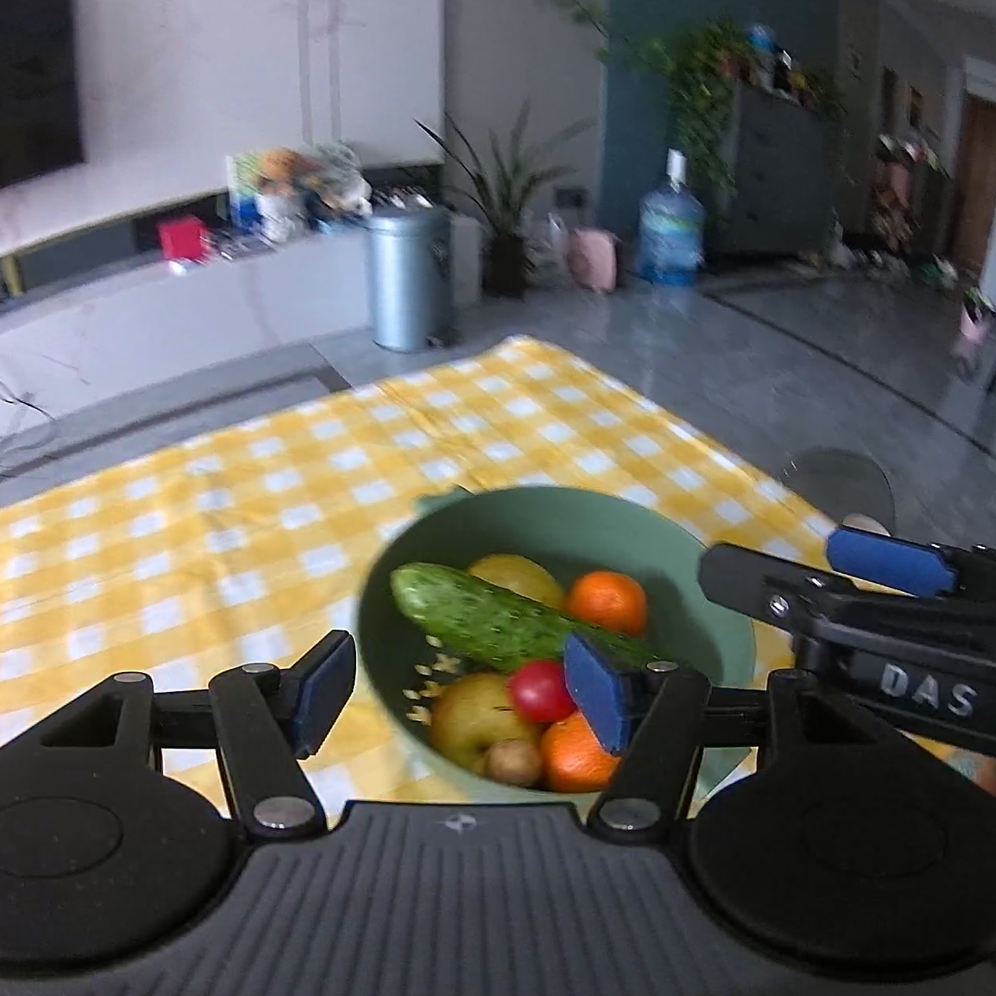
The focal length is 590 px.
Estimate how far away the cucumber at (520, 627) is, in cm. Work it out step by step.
Physical size ≈ 3.8 cm
Opposite edges: (502, 674), (532, 598)
Apparent size = √((532 - 502)² + (674 - 598)²) = 82 px
Depth = focal length × physical size / apparent size = 590 × 3.8 / 82 = 27.3 cm
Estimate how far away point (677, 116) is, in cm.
209.9
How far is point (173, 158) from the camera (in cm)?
138.3
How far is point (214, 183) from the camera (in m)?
1.501
